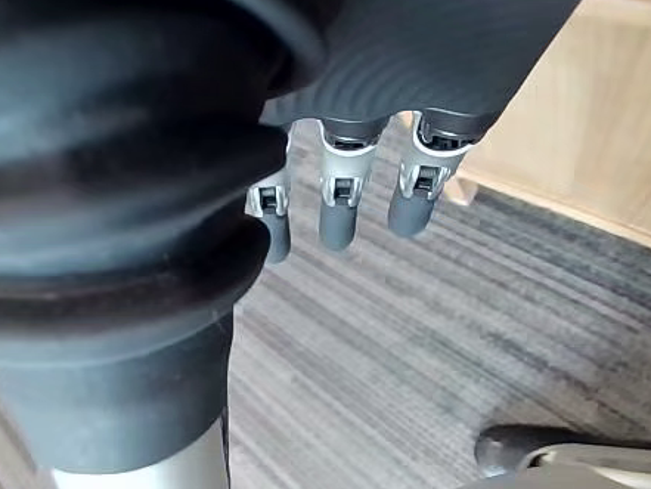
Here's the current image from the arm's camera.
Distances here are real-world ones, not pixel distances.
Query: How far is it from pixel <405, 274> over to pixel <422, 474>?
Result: 25.6 centimeters
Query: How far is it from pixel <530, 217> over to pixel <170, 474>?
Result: 57.7 centimeters
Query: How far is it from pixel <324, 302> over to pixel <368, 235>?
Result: 11.6 centimeters
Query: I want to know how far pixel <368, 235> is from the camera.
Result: 64.8 centimeters
